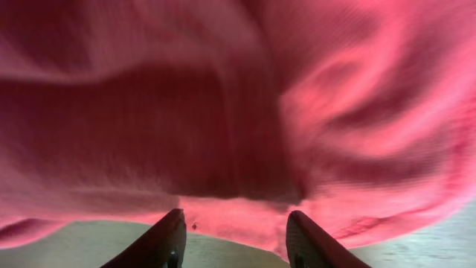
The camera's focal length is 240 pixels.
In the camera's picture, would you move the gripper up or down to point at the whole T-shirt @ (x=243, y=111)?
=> up
